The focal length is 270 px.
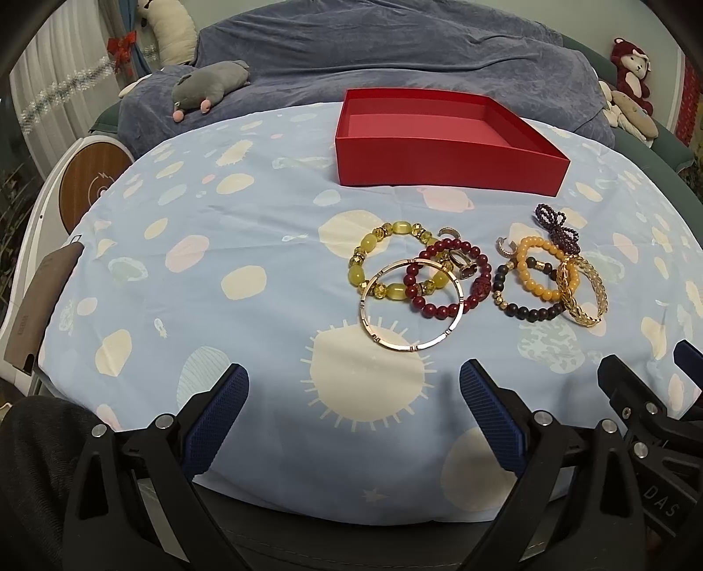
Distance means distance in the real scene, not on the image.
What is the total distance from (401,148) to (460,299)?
138mm

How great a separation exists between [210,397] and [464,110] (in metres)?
0.49

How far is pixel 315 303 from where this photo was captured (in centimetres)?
16.6

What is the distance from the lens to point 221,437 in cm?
8.1

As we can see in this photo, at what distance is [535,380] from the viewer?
12.2cm

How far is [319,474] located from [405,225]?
0.17m

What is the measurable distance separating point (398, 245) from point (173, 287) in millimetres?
178

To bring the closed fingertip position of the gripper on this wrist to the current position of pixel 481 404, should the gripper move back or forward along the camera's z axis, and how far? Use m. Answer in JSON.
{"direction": "back", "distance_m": 0.041}

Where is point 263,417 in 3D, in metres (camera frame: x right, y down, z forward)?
(-0.046, 0.068, 0.122)

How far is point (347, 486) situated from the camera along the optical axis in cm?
10.0

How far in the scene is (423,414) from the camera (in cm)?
12.0

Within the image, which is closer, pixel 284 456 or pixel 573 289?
pixel 284 456

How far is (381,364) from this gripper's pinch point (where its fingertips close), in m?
0.02

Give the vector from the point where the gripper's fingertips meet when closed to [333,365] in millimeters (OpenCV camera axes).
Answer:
(-10, 8, 9)

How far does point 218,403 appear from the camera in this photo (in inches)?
3.26

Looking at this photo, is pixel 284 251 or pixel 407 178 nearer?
pixel 284 251

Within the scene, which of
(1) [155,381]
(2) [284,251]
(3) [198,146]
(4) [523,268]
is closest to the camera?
(1) [155,381]

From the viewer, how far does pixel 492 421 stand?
0.08 m

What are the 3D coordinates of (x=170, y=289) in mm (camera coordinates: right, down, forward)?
(-146, 3, 181)

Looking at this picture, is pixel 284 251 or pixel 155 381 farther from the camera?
pixel 284 251

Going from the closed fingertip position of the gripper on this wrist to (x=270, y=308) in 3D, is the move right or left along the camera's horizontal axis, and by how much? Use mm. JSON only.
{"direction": "left", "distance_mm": 51}

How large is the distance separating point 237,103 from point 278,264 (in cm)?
96.6

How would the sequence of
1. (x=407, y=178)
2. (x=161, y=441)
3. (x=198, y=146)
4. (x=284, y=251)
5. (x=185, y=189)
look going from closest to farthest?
(x=161, y=441) < (x=284, y=251) < (x=407, y=178) < (x=185, y=189) < (x=198, y=146)

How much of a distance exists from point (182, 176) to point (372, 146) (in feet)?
0.94

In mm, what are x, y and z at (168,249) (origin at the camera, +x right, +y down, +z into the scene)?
(-173, -34, 212)

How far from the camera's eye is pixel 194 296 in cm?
17.5

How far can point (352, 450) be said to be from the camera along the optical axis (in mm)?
111
